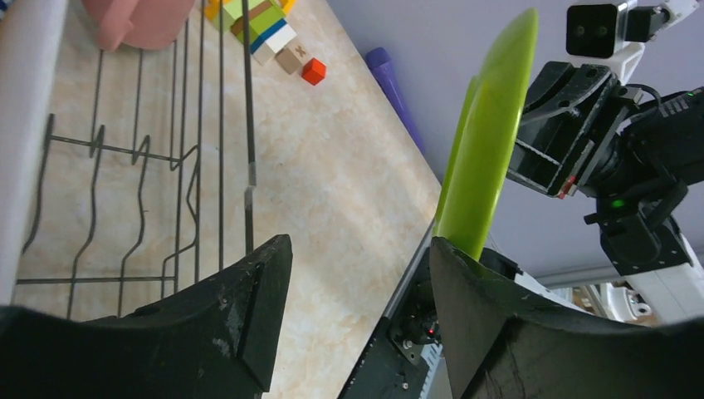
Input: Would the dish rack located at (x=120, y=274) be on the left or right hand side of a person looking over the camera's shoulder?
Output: left
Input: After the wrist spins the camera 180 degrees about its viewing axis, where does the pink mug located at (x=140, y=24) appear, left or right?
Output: right
